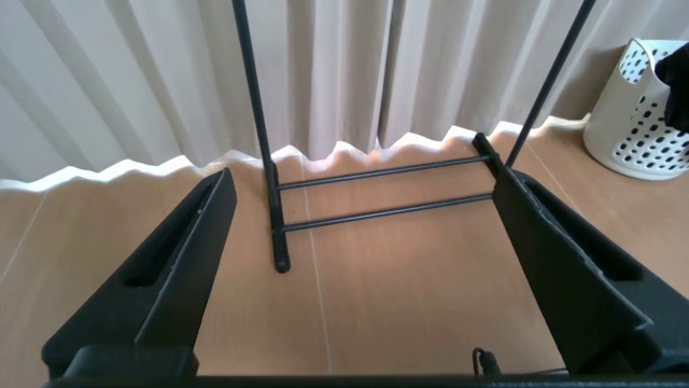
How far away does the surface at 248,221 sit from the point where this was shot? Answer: The camera is 1.07 m from the surface at 248,221.
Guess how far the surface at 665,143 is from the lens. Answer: The depth is 1.04 m.
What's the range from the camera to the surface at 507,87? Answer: 1.14 m.
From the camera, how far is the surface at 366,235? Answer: The surface at 366,235 sits about 1.03 m away.
